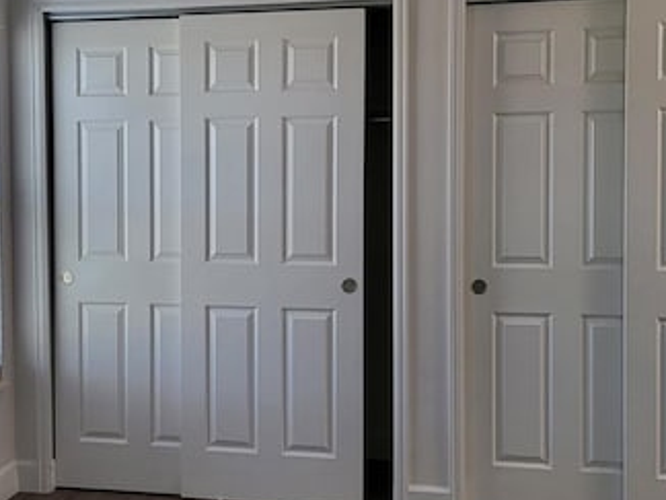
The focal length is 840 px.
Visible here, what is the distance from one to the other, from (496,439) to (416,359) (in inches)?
17.7

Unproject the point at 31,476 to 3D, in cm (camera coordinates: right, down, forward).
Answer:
(-128, 97, 350)

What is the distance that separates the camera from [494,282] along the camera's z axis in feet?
11.2

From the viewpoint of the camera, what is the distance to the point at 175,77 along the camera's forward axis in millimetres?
3411

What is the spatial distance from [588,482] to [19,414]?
7.57ft

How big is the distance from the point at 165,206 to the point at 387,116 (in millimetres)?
1102

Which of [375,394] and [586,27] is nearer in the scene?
[586,27]

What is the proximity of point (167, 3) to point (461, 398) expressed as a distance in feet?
6.39

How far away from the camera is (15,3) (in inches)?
131

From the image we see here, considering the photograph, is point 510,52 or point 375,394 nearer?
point 510,52

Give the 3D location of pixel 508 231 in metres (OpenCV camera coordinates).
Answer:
(0.67, -0.08, 3.40)

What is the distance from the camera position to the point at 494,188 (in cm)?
338

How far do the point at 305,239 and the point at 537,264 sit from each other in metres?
0.90

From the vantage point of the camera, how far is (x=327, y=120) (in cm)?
334

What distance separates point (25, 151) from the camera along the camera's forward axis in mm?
3379

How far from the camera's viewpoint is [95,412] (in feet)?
11.6

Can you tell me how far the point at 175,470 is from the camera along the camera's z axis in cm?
354

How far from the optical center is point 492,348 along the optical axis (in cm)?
343

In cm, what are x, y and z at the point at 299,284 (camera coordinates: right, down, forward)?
(-14, 14, 342)

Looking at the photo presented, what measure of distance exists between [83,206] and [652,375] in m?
2.31

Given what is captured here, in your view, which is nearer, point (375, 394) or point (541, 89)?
point (541, 89)
